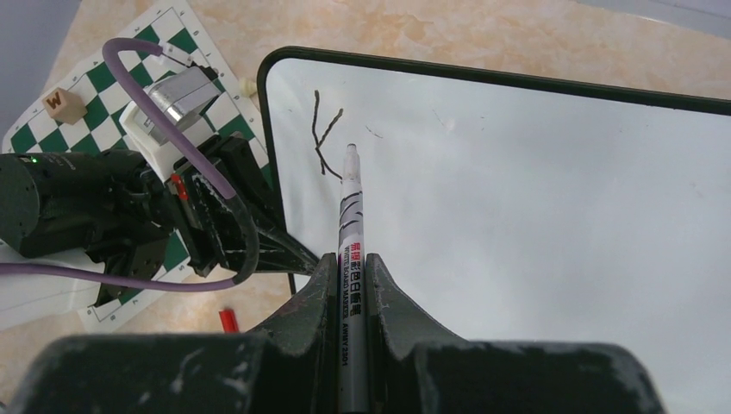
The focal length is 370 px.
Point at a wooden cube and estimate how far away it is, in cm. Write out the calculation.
Location: (65, 107)
Edges: (51, 117), (77, 95)
Span in the image = sqrt((77 - 51)^2 + (117 - 95)^2) = 34 px
True span: about 4.2 cm
Distance = focal length * true span / span in the image = 370 * 4.2 / 34 = 45.7 cm
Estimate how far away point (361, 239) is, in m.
0.138
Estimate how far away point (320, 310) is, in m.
0.087
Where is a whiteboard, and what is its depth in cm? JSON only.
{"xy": [546, 204], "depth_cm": 21.4}
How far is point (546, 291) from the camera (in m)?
0.257
